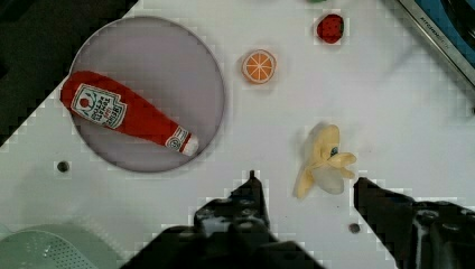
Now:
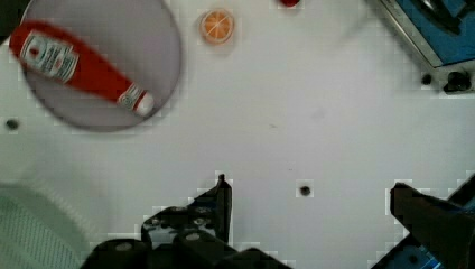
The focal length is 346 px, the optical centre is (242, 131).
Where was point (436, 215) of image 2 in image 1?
on the gripper
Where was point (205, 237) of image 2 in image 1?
on the gripper
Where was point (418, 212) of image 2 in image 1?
on the gripper
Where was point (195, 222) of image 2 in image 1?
on the gripper
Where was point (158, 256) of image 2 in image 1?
on the gripper
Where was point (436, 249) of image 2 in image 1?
on the gripper
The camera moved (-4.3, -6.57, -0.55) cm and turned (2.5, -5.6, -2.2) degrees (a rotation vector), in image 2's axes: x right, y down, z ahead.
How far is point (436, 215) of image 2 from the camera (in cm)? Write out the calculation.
Match in image 1: it moves with the camera, so can't triangulate
Depth by eye ~ 13.4 cm
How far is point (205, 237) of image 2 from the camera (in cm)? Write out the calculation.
Match in image 1: it moves with the camera, so can't triangulate
Depth by eye ~ 10.3 cm
